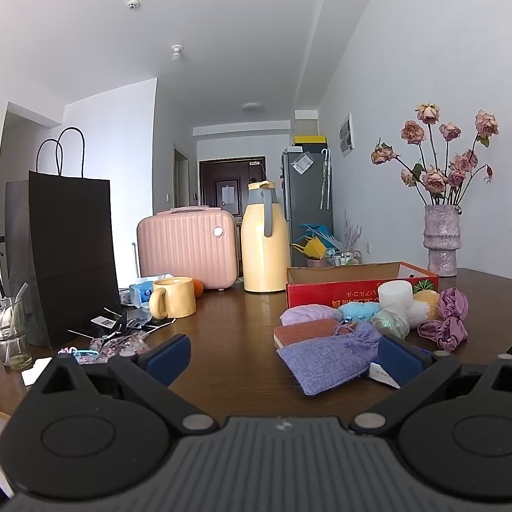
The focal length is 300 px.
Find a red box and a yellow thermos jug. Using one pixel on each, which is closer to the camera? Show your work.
Red box: at (334, 286), depth: about 57.3 cm
Yellow thermos jug: at (264, 226), depth: about 79.7 cm
Compare the depths: 57.3 < 79.7
Closer: red box
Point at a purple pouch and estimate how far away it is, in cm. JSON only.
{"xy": [321, 363], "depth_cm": 32.5}
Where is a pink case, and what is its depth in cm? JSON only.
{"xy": [180, 242], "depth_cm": 82.3}
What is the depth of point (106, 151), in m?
2.673
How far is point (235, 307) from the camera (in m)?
0.686
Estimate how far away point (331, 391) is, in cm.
31.3
